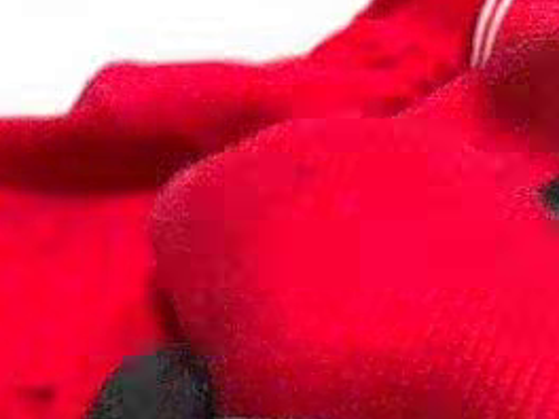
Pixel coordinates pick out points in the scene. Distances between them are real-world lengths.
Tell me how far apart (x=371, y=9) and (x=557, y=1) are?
56 millimetres

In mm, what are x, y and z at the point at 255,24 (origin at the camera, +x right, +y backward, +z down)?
(-10, -337, -69)

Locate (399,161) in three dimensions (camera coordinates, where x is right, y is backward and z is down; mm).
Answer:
(11, -84, -4)

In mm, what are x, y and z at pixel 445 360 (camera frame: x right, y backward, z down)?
(12, -63, 11)

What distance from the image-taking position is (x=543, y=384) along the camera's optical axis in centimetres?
6.1

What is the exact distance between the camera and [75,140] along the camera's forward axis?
7.65 inches

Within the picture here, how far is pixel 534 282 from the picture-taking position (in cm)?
7.0

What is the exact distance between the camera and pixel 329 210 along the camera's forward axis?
81 millimetres

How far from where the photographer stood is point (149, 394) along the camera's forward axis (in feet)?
0.245

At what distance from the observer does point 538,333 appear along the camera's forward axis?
65mm

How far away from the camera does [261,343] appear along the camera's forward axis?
0.243ft

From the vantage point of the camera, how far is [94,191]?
7.79 inches

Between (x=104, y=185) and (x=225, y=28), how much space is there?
6.07 inches

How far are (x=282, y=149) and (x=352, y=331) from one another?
2.9 centimetres

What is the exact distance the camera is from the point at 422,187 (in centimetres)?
8.1

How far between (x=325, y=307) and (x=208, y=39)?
0.271 meters

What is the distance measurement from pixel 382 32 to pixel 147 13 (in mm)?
147
